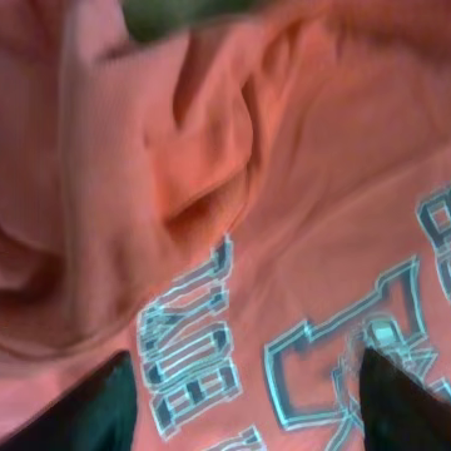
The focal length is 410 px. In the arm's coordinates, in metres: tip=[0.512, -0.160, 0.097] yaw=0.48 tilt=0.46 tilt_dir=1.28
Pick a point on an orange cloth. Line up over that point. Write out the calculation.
Orange cloth: at (381, 137)
Where the gripper would land: (178, 273)
Gap right in the image: about 0.108 m
Gap up in the image: about 0.066 m
Image right, in the arm's axes = (cos(yaw), sin(yaw)) = (cos(0.48), sin(0.48)) = (0.887, 0.462)
Image up, in the arm's axes = (-sin(yaw), cos(yaw)) = (-0.462, 0.887)
Move = gap right * image right + gap up * image up = 0.108 * (0.887, 0.462) + 0.066 * (-0.462, 0.887) = (0.065, 0.108) m
Target = tip + move = (0.512, -0.160) + (0.065, 0.108) = (0.577, -0.052) m
Distance to move = sqrt(0.065^2 + 0.108^2) = 0.126 m
Already lined up (within 0.02 m)? 0.126 >= 0.02, so no
